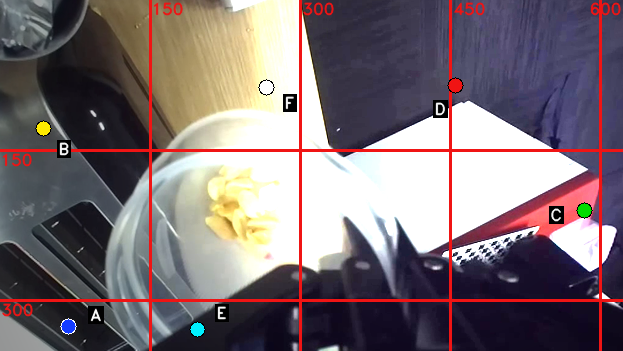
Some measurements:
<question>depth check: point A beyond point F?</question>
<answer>no</answer>
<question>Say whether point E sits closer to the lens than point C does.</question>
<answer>yes</answer>
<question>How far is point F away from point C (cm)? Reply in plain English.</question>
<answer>Straight line: 132.9cm.</answer>
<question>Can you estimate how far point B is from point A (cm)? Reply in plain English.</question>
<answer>Best guess: 15.5cm.</answer>
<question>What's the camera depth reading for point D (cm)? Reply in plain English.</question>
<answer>The camera is 170.0cm from point D.</answer>
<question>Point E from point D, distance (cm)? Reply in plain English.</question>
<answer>Estimated: 173.5cm.</answer>
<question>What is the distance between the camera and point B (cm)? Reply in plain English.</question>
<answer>Approximately 22.6cm.</answer>
